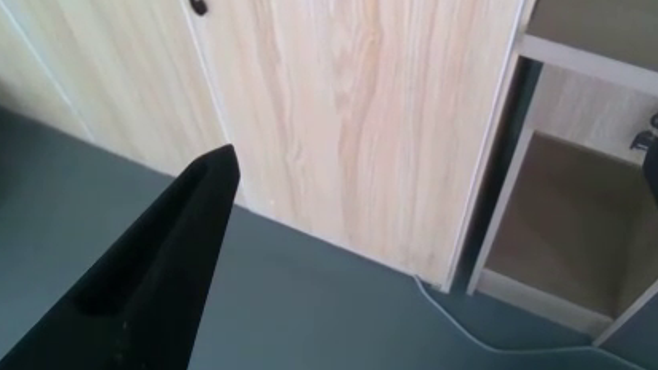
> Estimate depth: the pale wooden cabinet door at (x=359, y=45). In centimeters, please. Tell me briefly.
The pale wooden cabinet door at (x=359, y=45) appears at a camera distance of 64.5 cm.
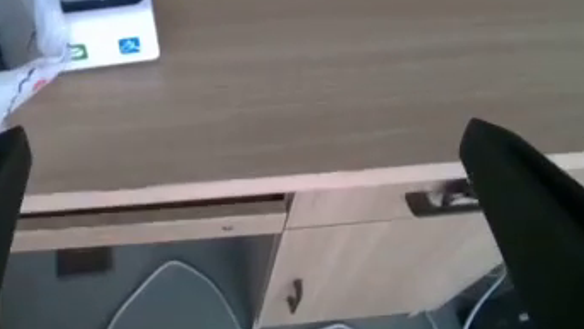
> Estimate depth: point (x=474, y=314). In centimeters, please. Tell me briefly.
Point (x=474, y=314) appears at a camera distance of 117.3 cm.
